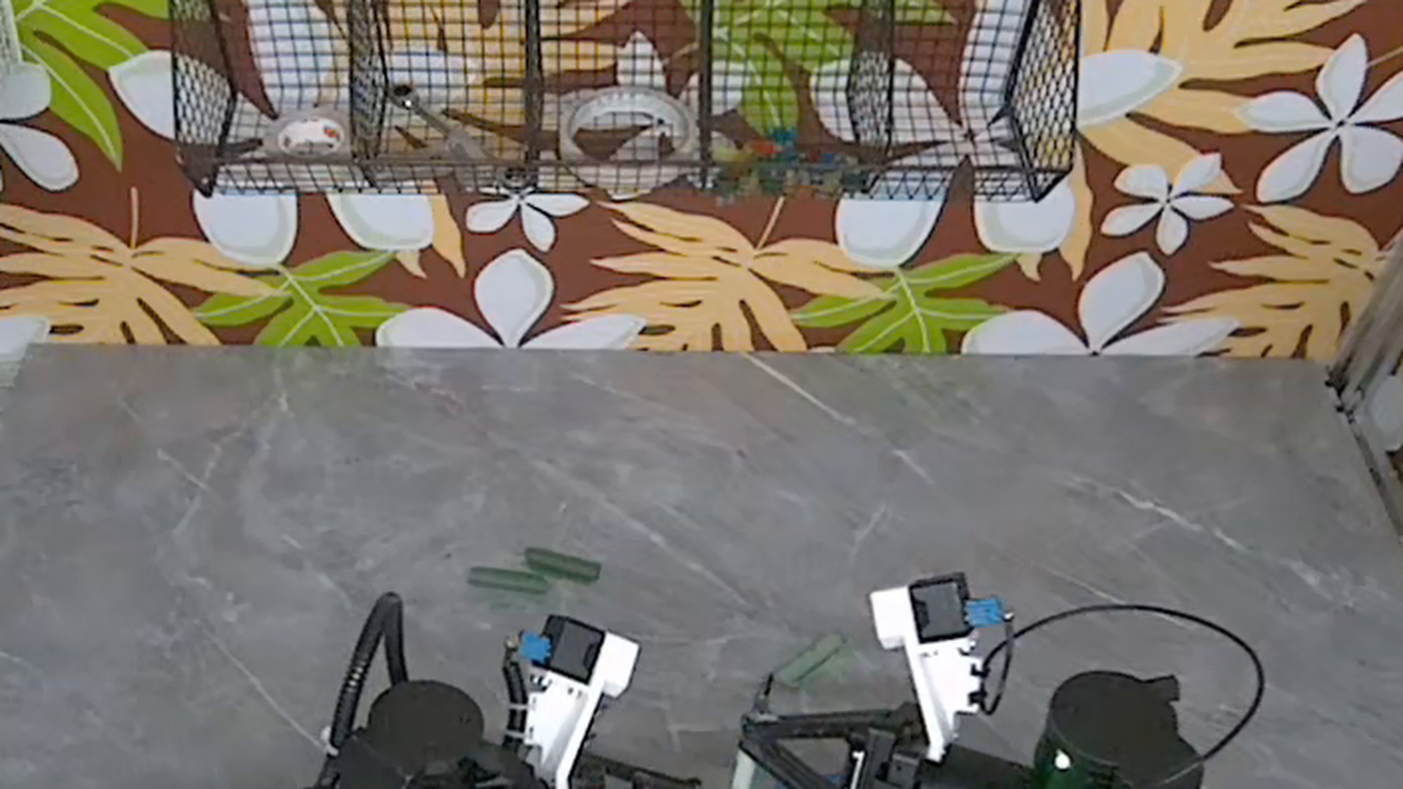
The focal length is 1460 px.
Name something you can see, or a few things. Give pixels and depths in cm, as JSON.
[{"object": "black wire basket", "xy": [375, 44], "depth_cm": 98.7}]
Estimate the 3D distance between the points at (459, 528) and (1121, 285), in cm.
57.7
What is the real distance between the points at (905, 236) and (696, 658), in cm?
38.8
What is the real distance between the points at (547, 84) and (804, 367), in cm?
35.6
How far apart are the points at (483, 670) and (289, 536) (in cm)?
39.4
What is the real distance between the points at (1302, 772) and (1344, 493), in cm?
28.0
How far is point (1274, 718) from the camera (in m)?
1.02
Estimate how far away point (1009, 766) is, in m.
0.74
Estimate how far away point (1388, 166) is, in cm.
110.9
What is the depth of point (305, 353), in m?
1.25
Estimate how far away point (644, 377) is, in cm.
123.6
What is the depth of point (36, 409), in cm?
122.9
